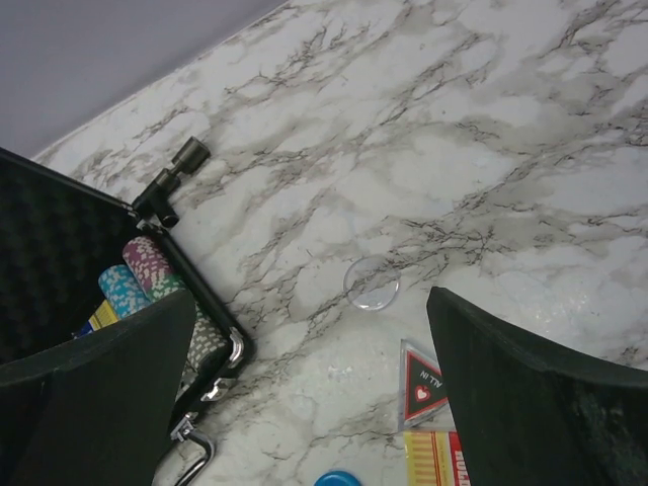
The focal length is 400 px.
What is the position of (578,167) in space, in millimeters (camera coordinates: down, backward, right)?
(-62, -315, 202)

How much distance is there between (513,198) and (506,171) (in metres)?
0.03

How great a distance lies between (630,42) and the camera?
0.33 meters

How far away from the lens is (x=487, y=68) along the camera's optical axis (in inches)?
14.61

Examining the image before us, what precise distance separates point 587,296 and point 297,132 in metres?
0.32

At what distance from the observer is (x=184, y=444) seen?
0.40 meters

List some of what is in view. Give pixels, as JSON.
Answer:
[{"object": "clear disc", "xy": [370, 282]}]

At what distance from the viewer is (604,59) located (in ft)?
1.08

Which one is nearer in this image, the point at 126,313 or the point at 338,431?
the point at 338,431

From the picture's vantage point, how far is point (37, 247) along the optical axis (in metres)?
0.41

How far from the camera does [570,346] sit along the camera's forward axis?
286mm

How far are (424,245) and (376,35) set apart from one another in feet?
0.82

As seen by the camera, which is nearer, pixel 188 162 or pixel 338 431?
pixel 338 431

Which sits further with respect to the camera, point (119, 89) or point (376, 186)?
point (119, 89)

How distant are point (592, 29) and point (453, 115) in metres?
0.13

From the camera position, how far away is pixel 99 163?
58.6cm

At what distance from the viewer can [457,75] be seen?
382mm

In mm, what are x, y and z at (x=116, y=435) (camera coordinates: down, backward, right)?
(45, -93, -49)
